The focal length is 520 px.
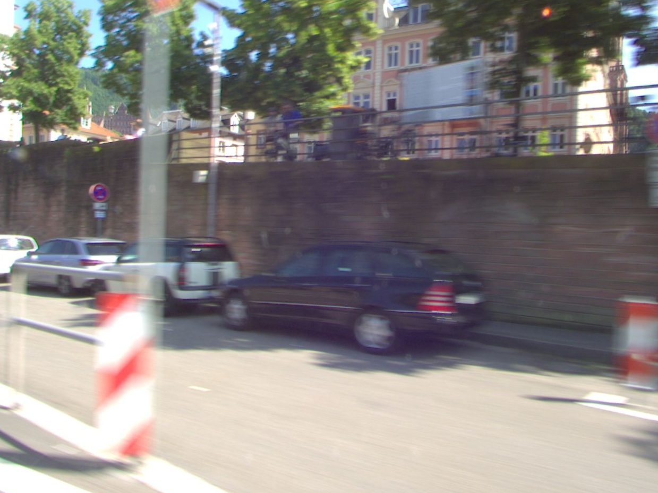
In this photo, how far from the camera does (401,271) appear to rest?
709 cm

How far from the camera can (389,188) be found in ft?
34.0

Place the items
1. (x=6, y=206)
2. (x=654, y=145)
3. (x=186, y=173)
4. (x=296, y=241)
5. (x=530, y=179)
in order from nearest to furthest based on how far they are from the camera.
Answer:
(x=654, y=145) < (x=530, y=179) < (x=296, y=241) < (x=186, y=173) < (x=6, y=206)

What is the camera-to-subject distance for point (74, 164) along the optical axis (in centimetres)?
1984

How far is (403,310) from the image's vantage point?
21.1 feet

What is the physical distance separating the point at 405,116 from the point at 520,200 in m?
4.29

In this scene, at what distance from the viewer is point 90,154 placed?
753 inches

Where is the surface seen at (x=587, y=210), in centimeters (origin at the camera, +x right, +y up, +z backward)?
(399, 53, -795)

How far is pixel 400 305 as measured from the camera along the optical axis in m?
6.57

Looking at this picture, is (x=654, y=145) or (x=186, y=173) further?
(x=186, y=173)

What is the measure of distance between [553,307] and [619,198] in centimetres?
190

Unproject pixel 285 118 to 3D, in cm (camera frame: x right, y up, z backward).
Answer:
(-114, 332, -1392)

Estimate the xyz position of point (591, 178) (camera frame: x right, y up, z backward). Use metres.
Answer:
(4.05, 1.00, -7.92)

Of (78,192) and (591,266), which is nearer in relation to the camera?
(591,266)

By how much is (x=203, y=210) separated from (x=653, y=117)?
10.6 meters

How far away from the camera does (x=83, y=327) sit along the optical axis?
8.67m

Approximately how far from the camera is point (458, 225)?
30.7ft

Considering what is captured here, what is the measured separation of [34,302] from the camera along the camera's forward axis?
39.0 feet

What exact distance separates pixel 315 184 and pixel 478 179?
12.5ft

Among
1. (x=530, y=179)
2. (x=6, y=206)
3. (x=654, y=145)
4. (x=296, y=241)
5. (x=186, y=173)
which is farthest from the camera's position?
(x=6, y=206)

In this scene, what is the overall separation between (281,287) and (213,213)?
6.26 metres

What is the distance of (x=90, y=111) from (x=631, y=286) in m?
28.0

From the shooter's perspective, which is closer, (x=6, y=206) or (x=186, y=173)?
(x=186, y=173)
